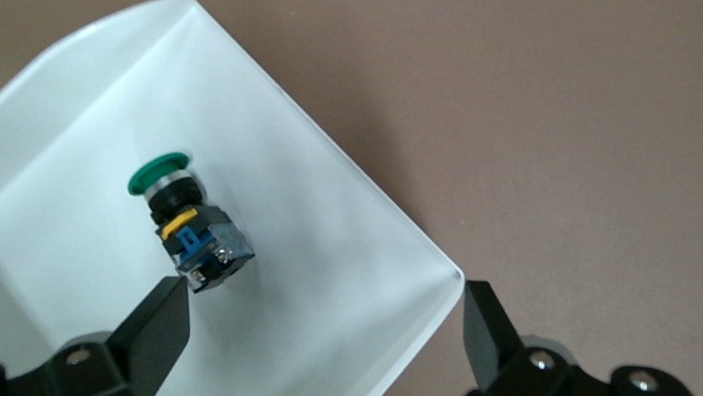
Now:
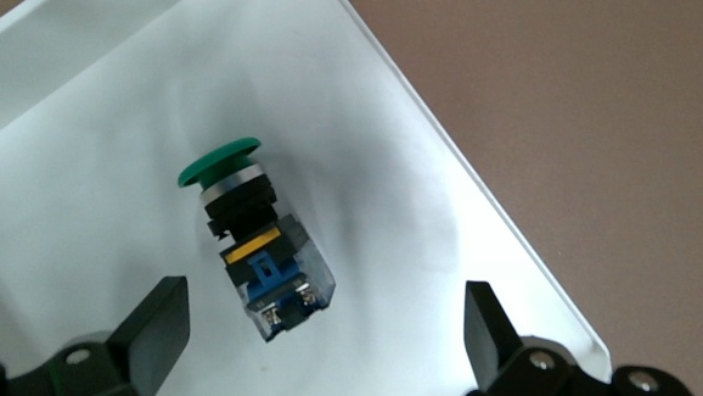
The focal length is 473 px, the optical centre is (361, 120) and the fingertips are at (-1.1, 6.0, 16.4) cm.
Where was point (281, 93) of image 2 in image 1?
[205, 121]
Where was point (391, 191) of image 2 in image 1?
[291, 181]
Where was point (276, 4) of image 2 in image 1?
[196, 60]
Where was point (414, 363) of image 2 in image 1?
[322, 309]
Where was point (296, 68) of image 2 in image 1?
[214, 103]
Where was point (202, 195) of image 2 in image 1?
[144, 195]
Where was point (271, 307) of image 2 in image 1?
[196, 267]
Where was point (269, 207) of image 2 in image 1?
[194, 199]
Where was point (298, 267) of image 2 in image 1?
[212, 235]
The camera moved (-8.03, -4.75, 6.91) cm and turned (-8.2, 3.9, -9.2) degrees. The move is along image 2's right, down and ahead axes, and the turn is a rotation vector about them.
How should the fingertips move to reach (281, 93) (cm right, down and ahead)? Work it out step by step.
In image 1: (205, 121)
Lens distortion: small
With the camera's turn undone = (205, 121) rotated by (8.2, -3.9, 9.2) degrees = (174, 24)
Parallax in x = 174 − 281 = -107 px
Pixels from centre = 174 − 361 = -187 px
Depth = (focal length × move right − pixels from centre × move ahead) ÷ parallax = (473 × (-8.03) − (-187) × 6.91) ÷ (-107) = (-3798.19 − (-1292.17)) ÷ (-107) = -2506.02 ÷ (-107) = 23.4 cm
Right of the camera = (x − centre x) × depth ÷ focal length = (281 − 361) × 23.4 ÷ 473 = -4.0 cm
Down from the camera = (y − centre y) × depth ÷ focal length = (93 − 120) × 23.4 ÷ 473 = -1.3 cm
Offset = (right, down, depth) − fingertips = (-4.0, -1.3, 23.4) − (-1.1, 6.0, 16.4) = (-2.9, -7.3, 7.0) cm
If I closed now, would that point be between the fingertips? no
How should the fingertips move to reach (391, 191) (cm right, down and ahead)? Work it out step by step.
In image 1: (291, 181)
Lens distortion: small
With the camera's turn undone = (291, 181) rotated by (8.2, -3.9, 9.2) degrees = (255, 99)
Parallax in x = 255 − 391 = -136 px
Pixels from centre = 255 − 361 = -106 px
Depth = (focal length × move right − pixels from centre × move ahead) ÷ parallax = (473 × (-8.03) − (-106) × 6.91) ÷ (-136) = (-3798.19 − (-732.46)) ÷ (-136) = -3065.73 ÷ (-136) = 22.5 cm
Right of the camera = (x − centre x) × depth ÷ focal length = (391 − 361) × 22.5 ÷ 473 = 1.4 cm
Down from the camera = (y − centre y) × depth ÷ focal length = (191 − 120) × 22.5 ÷ 473 = 3.4 cm
Offset = (right, down, depth) − fingertips = (1.4, 3.4, 22.5) − (-1.1, 6.0, 16.4) = (2.5, -2.6, 6.1) cm
If I closed now, would that point be between the fingertips? no
